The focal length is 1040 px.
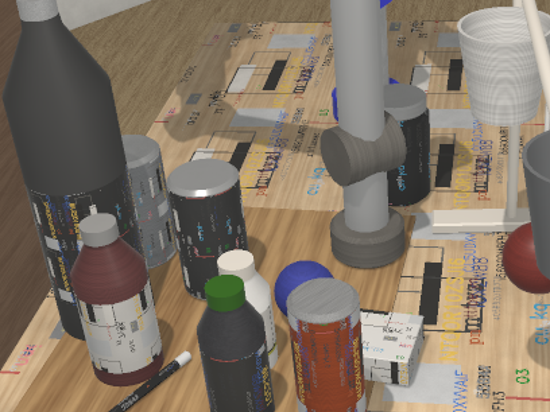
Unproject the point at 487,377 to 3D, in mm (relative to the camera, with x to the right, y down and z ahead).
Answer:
(178, 144, 860)

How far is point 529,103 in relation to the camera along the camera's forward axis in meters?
0.857

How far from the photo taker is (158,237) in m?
1.025

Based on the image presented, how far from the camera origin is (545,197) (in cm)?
65.2

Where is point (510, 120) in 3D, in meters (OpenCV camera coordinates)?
(0.196, -0.071, 0.863)

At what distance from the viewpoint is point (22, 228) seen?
1682 millimetres

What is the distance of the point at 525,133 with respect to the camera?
121.4 centimetres

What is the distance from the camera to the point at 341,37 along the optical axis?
0.900m

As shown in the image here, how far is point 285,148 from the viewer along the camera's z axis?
1.238 metres

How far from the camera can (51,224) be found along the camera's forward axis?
88.8cm

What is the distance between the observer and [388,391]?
85.8cm

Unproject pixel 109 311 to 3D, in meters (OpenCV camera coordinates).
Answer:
(-0.134, 0.086, 0.850)
